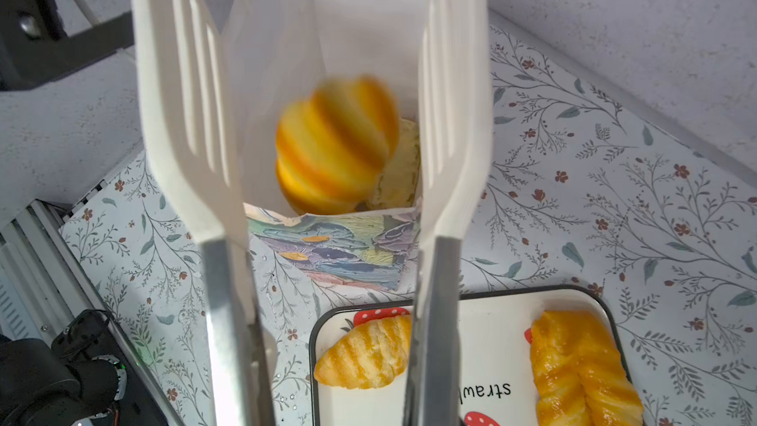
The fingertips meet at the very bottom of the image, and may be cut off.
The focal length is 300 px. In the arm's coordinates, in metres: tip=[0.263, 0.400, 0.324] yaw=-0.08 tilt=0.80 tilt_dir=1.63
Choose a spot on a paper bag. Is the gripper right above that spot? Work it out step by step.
Paper bag: pixel (334, 248)
Spot straight below the gripper: (372, 361)
Gap right in the image ~ -0.017 m
Gap up in the image ~ 0.079 m
Image right, in the arm's axes = (cos(yaw), sin(yaw)) = (cos(-0.08), sin(-0.08)) = (0.997, -0.080)
Image up, in the arm's axes = (-sin(yaw), cos(yaw)) = (0.080, 0.997)
Move = gap right * image right + gap up * image up = -0.017 * (0.997, -0.080) + 0.079 * (0.080, 0.997) = (-0.011, 0.080) m
Goal = tip + move = (0.263, 0.400) + (-0.011, 0.080) = (0.252, 0.480) m
Distance to move = sqrt((-0.011)**2 + 0.080**2) = 0.081 m
Lined up (within 0.02 m)? 0.081 >= 0.02, so no
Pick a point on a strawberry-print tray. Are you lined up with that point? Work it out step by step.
Strawberry-print tray: pixel (315, 337)
Spot straight below the gripper: (372, 361)
Gap right in the image ~ -0.071 m
Gap up in the image ~ 0.025 m
Image right, in the arm's axes = (cos(yaw), sin(yaw)) = (cos(-0.08), sin(-0.08)) = (0.997, -0.080)
Image up, in the arm's axes = (-sin(yaw), cos(yaw)) = (0.080, 0.997)
Move = gap right * image right + gap up * image up = -0.071 * (0.997, -0.080) + 0.025 * (0.080, 0.997) = (-0.069, 0.031) m
Goal = tip + move = (0.263, 0.400) + (-0.069, 0.031) = (0.194, 0.431) m
Distance to move = sqrt((-0.069)**2 + 0.031**2) = 0.076 m
Lined up (within 0.02 m)? 0.076 >= 0.02, so no
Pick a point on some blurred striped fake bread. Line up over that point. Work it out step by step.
Blurred striped fake bread: pixel (334, 144)
Spot straight below the gripper: (372, 361)
Gap right in the image ~ -0.006 m
Gap up in the image ~ 0.111 m
Image right, in the arm's axes = (cos(yaw), sin(yaw)) = (cos(-0.08), sin(-0.08)) = (0.997, -0.080)
Image up, in the arm's axes = (-sin(yaw), cos(yaw)) = (0.080, 0.997)
Move = gap right * image right + gap up * image up = -0.006 * (0.997, -0.080) + 0.111 * (0.080, 0.997) = (0.003, 0.111) m
Goal = tip + move = (0.263, 0.400) + (0.003, 0.111) = (0.266, 0.511) m
Distance to move = sqrt(0.003**2 + 0.111**2) = 0.111 m
Already lined up (within 0.02 m)? 0.111 >= 0.02, so no
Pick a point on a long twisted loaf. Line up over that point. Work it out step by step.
Long twisted loaf: pixel (587, 402)
Spot straight below the gripper: (372, 361)
Gap right in the image ~ 0.224 m
Gap up in the image ~ -0.039 m
Image right, in the arm's axes = (cos(yaw), sin(yaw)) = (cos(-0.08), sin(-0.08)) = (0.997, -0.080)
Image up, in the arm's axes = (-sin(yaw), cos(yaw)) = (0.080, 0.997)
Move = gap right * image right + gap up * image up = 0.224 * (0.997, -0.080) + (-0.039) * (0.080, 0.997) = (0.220, -0.057) m
Goal = tip + move = (0.263, 0.400) + (0.220, -0.057) = (0.483, 0.343) m
Distance to move = sqrt(0.220**2 + (-0.057)**2) = 0.227 m
Already lined up (within 0.02 m)? 0.227 >= 0.02, so no
